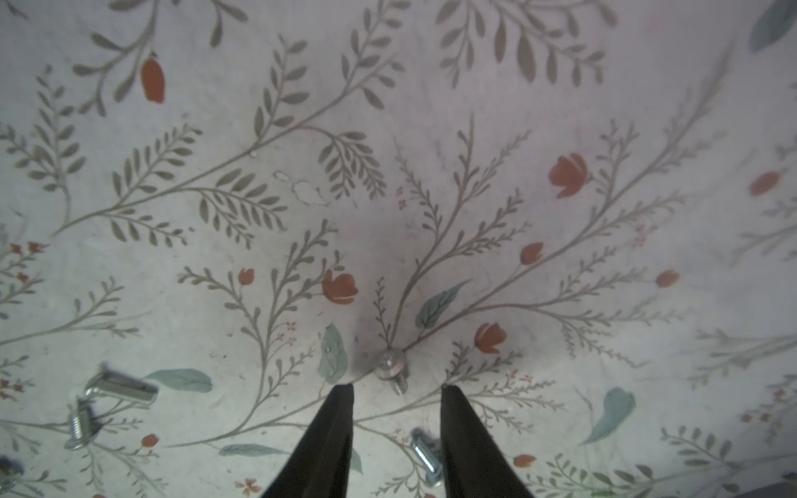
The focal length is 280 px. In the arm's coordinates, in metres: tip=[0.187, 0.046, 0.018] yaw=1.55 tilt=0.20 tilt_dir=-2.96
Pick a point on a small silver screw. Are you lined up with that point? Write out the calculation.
Small silver screw: pixel (391, 370)
Going straight down, the gripper lands at: (398, 377)
Gap right in the image: about -0.002 m
Gap up in the image: about 0.003 m
Image right, in the arm's axes = (cos(yaw), sin(yaw)) = (cos(1.55), sin(1.55)) = (0.021, 1.000)
Image up, in the arm's axes = (-sin(yaw), cos(yaw)) = (-1.000, 0.021)
Move = gap right * image right + gap up * image up = -0.002 * (0.021, 1.000) + 0.003 * (-1.000, 0.021) = (-0.003, -0.002) m
Goal = tip + move = (0.187, 0.046) + (-0.003, -0.002) = (0.184, 0.044) m
Distance to move = sqrt((-0.003)^2 + (-0.002)^2) = 0.004 m
Lined up (within 0.02 m)? 0.004 < 0.02, so yes
